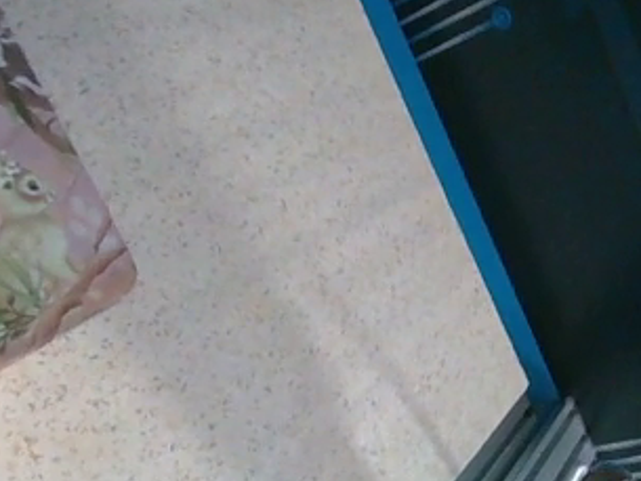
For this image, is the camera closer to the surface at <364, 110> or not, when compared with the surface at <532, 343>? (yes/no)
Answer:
yes
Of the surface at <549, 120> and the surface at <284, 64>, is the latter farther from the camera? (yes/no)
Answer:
no
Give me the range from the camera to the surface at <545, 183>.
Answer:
29.3 inches
